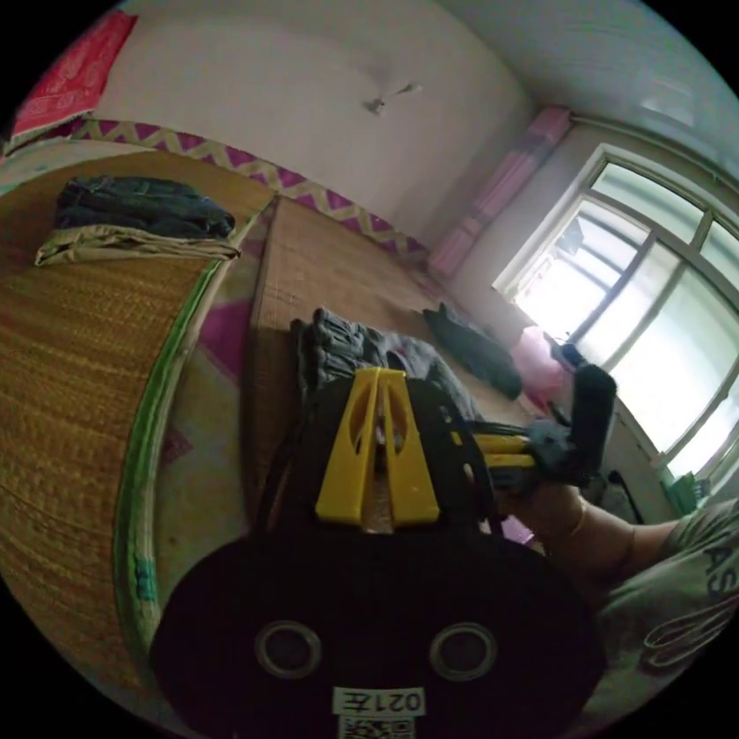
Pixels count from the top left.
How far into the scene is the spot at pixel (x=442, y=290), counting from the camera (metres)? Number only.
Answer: 2.15
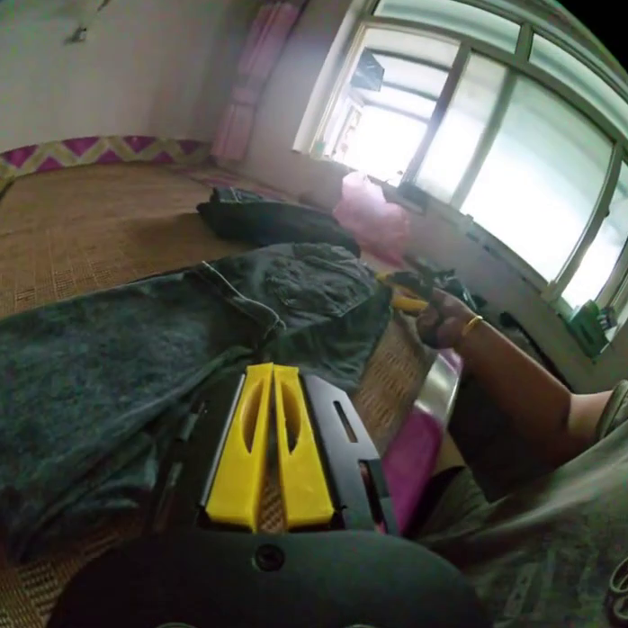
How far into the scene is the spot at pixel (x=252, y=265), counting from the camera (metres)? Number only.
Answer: 0.49
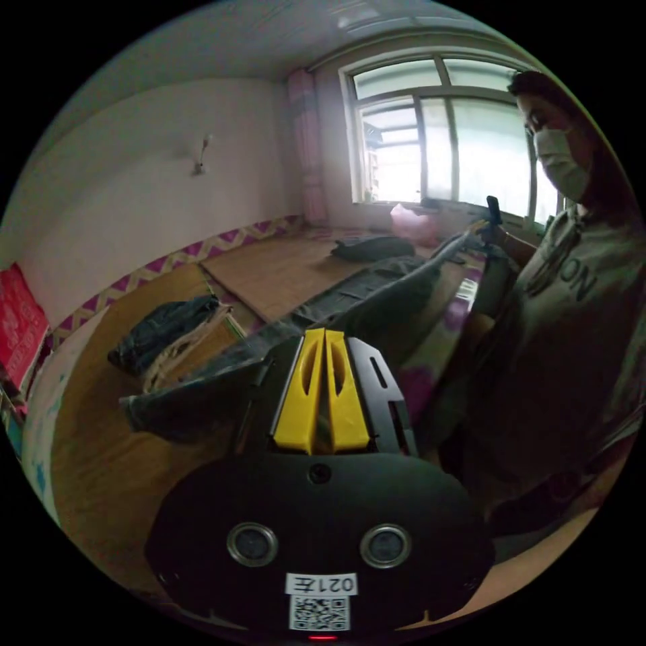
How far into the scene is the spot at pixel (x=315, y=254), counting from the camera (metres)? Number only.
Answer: 1.41
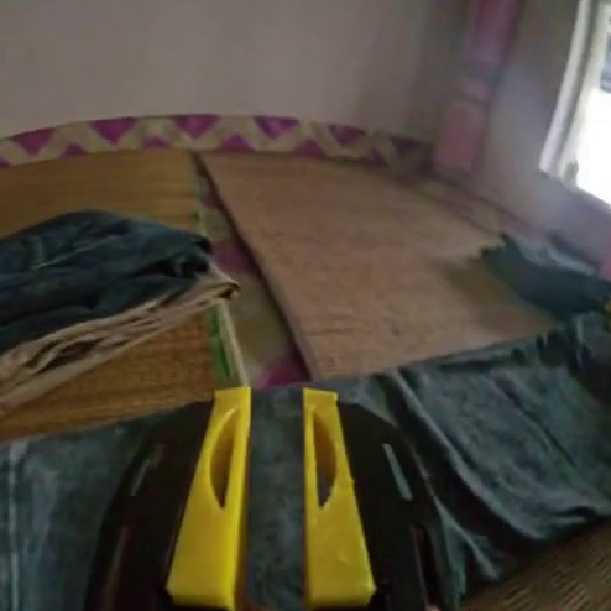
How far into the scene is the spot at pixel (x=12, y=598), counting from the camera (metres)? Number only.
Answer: 0.15
